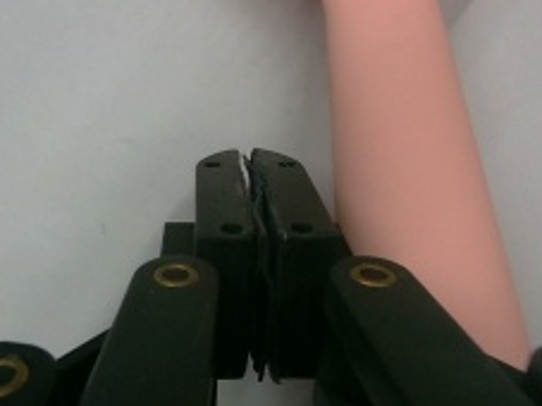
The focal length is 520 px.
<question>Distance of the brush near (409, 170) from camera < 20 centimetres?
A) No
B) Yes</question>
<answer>B</answer>
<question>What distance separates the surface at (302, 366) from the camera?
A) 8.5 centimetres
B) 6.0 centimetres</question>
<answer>A</answer>
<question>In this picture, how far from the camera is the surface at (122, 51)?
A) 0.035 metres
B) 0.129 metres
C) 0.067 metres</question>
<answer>B</answer>
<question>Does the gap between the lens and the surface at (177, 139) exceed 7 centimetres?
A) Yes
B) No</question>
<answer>A</answer>
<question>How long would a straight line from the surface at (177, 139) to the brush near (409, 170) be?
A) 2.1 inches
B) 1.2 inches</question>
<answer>A</answer>
